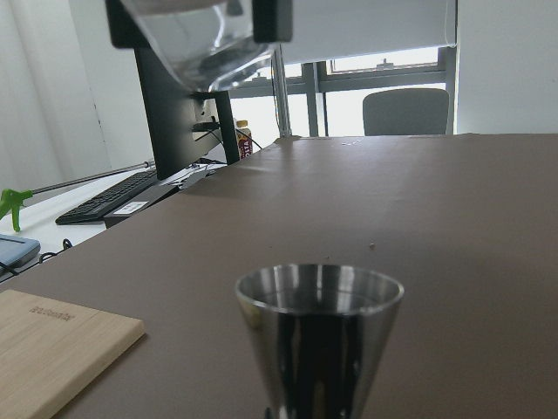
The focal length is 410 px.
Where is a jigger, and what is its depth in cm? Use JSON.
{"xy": [318, 319], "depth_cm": 9.7}
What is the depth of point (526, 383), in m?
0.33
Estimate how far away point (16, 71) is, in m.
2.19
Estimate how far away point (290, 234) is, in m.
0.65
